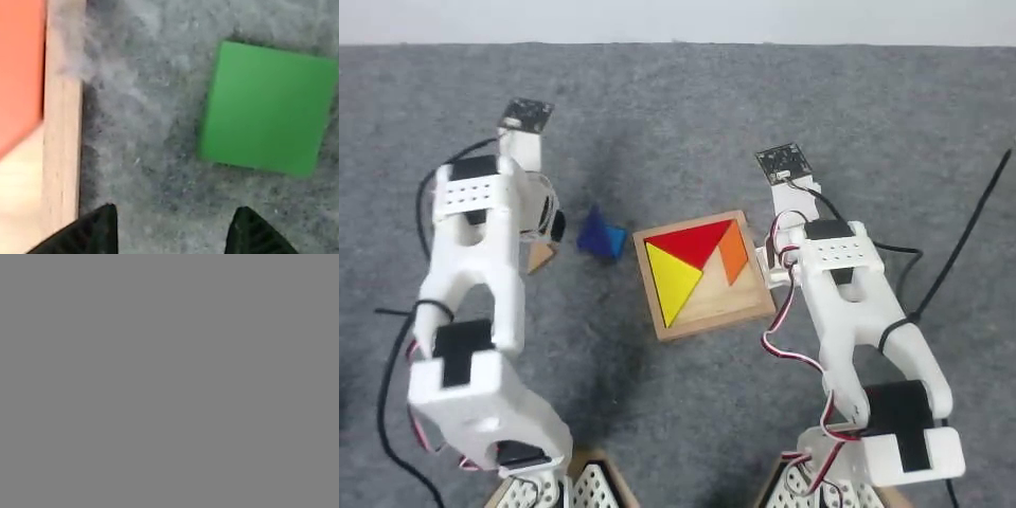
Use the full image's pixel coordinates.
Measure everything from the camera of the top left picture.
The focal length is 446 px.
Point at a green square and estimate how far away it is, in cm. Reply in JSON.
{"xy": [270, 107], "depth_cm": 13.9}
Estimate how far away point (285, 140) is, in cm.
14.0
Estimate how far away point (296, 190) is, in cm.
15.3
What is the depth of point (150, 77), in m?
0.146
